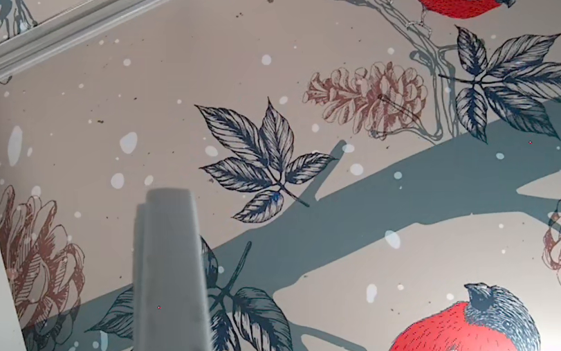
The z-distance from the camera to the point at [408, 345] is 68.4cm.
Comparing the point at [218, 157] and the point at [187, 286], the smaller distance from the camera belongs to the point at [187, 286].
The real-world distance between the point at [218, 157] and the point at [219, 195] is approximately 5.6cm.
The range from the camera to the point at [462, 176] is 73.1cm.
